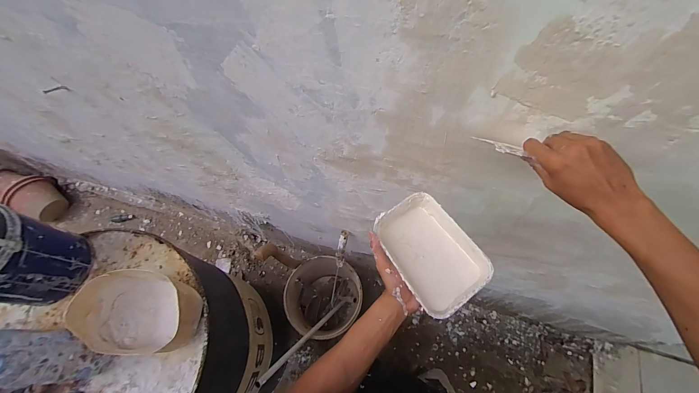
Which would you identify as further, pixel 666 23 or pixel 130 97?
pixel 130 97

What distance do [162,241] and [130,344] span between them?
0.239 metres

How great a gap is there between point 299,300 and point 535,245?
1.050m

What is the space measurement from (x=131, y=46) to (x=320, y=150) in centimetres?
41.8

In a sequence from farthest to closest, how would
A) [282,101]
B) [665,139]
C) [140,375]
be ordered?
[140,375] > [282,101] > [665,139]

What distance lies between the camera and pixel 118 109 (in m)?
0.849

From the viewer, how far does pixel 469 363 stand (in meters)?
1.454

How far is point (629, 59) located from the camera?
324mm

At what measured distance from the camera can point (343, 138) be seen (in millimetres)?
610

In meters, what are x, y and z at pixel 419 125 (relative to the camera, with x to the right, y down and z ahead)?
(0.121, -0.123, 0.510)

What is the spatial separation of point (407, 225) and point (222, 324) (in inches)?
22.58

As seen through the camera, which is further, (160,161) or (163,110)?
(160,161)

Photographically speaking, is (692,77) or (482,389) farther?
(482,389)

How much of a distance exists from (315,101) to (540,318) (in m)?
1.450

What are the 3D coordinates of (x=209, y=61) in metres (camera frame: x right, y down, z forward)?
(-0.250, -0.241, 0.529)

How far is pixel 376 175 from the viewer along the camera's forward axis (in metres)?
0.702

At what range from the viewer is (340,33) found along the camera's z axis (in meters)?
0.401

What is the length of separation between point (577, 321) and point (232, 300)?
1.386 metres

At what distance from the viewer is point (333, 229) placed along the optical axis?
1.174m

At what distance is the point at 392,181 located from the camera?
70.5cm

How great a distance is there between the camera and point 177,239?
175.7cm

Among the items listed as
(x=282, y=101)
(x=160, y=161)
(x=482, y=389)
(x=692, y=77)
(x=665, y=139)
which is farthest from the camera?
(x=482, y=389)

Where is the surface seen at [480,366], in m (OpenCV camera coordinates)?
(0.644, 0.834, 1.447)
